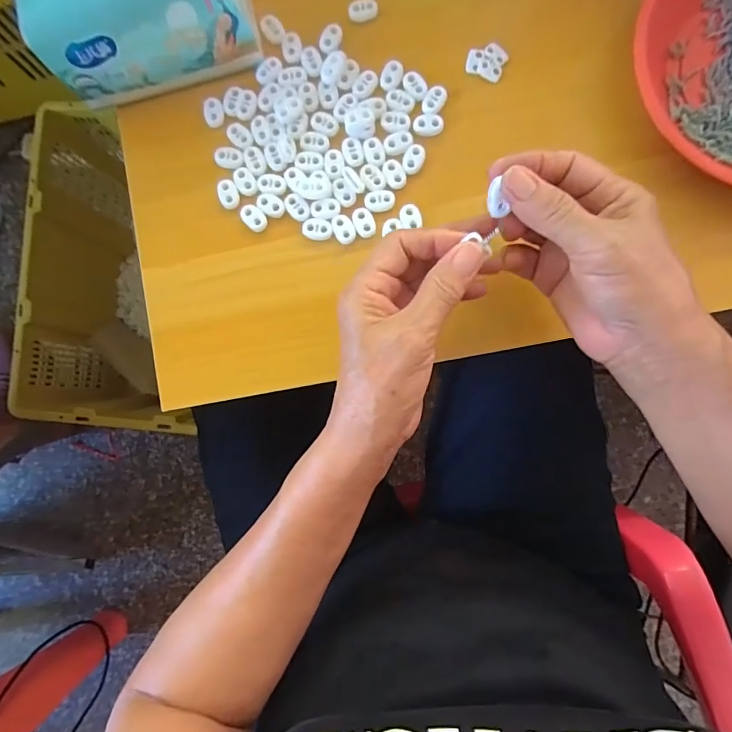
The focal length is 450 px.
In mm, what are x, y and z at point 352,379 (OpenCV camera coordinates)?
(-8, 8, 249)

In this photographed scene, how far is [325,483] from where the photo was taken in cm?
25.3

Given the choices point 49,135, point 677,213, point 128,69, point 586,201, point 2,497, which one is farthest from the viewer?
point 2,497

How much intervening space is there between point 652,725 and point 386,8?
0.53 m

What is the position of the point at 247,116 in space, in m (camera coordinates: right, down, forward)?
(-0.091, -0.192, 0.343)

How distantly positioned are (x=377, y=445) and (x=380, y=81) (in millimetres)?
276

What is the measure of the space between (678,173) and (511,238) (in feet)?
0.59

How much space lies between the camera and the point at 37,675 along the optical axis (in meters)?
0.65

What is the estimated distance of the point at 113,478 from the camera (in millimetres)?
862

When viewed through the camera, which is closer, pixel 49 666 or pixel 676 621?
pixel 676 621

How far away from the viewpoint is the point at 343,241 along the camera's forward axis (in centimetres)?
33.6

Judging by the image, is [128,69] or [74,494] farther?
[74,494]

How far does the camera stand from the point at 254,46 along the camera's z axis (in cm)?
32.5

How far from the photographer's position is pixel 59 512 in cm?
86.2

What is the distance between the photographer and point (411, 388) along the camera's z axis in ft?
0.80

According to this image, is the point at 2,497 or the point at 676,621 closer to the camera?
the point at 676,621

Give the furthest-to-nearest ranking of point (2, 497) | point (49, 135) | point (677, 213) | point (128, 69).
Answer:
1. point (2, 497)
2. point (49, 135)
3. point (677, 213)
4. point (128, 69)

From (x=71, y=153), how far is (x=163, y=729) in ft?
2.56

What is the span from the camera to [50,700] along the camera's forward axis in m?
0.66

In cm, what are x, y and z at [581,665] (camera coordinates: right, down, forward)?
(12.8, 17.9, 26.7)

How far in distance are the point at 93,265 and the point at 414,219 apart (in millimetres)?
662

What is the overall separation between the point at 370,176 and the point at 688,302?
221 millimetres

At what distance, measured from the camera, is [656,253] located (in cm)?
22.7
